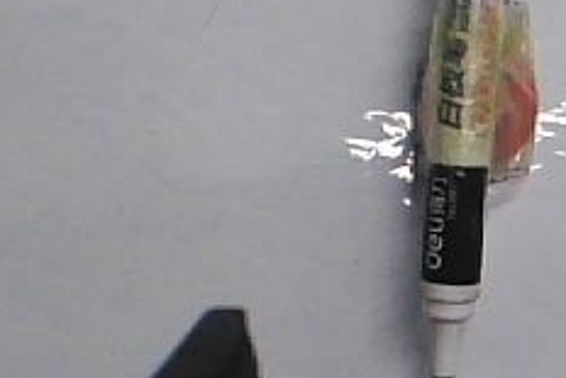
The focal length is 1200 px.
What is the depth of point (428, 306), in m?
0.280
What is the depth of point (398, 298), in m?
0.298
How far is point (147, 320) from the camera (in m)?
0.290
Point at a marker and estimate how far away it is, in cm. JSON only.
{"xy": [467, 35], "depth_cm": 27.6}
